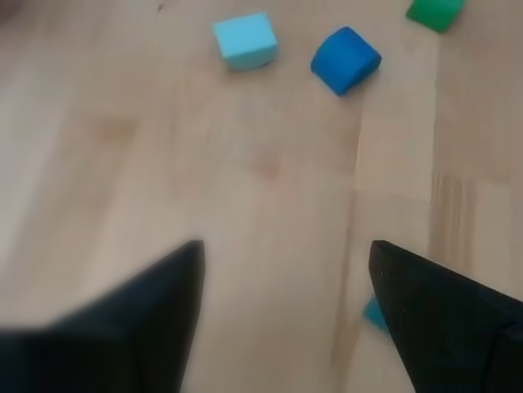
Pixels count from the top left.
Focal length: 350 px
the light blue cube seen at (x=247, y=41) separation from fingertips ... 7 in
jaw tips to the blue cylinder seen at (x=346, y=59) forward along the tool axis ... 5 in
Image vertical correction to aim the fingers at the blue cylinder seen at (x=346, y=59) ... up
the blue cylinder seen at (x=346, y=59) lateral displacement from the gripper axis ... right: 2 in
